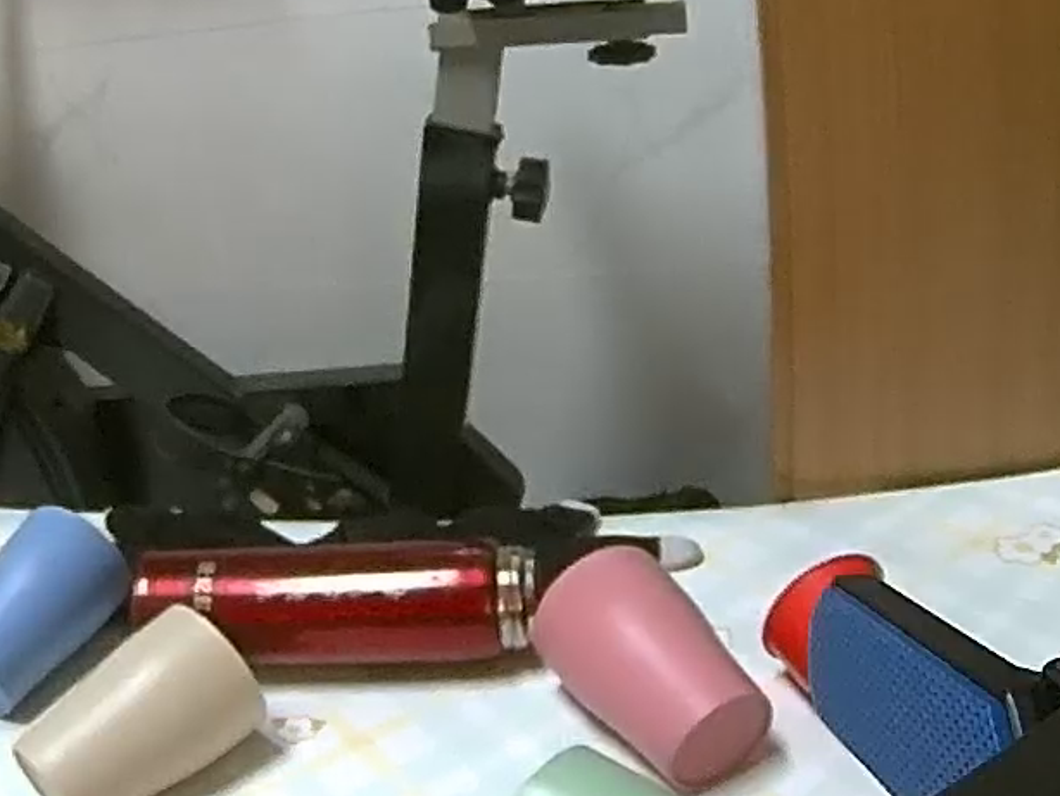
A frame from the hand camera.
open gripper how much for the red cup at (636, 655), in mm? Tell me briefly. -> Something like 62 mm.
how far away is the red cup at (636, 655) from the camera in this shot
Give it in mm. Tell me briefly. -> It's 521 mm away.
